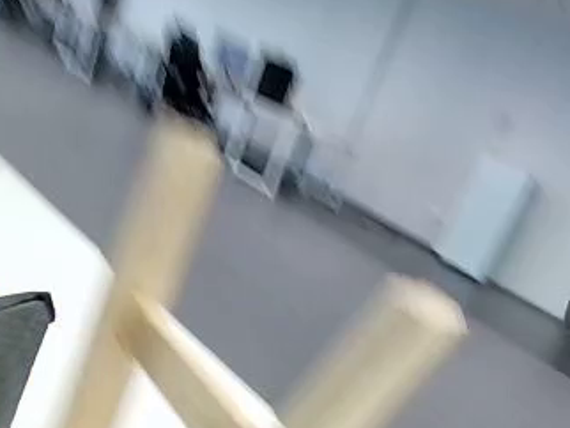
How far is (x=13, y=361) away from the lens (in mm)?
87

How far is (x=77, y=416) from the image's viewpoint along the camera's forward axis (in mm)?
252

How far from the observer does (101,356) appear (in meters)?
0.250

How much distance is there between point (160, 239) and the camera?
25.4cm
